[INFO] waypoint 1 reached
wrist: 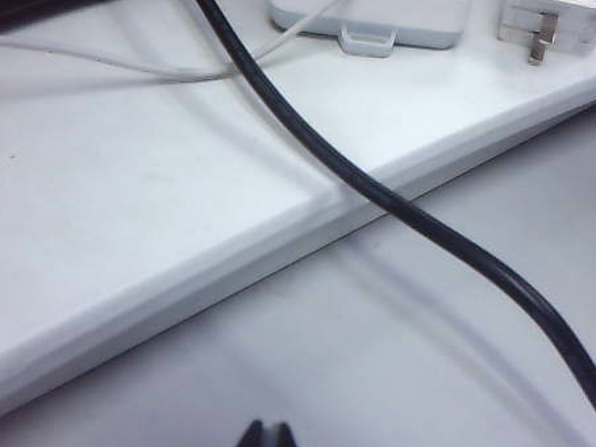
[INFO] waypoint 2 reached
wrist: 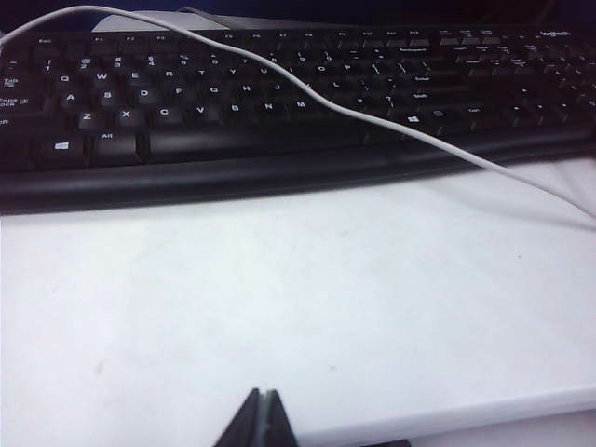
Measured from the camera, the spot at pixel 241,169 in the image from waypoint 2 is 0.215 meters away.
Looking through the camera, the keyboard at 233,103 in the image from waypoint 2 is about 0.238 meters away.
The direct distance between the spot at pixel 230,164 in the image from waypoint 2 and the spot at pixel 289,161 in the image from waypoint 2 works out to 0.031 meters.
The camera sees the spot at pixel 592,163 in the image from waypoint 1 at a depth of 0.306 meters.
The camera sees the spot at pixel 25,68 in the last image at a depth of 0.246 meters.
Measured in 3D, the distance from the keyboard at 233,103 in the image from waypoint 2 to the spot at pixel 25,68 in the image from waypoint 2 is 0.125 meters.
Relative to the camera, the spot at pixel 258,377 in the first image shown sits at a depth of 0.207 meters.
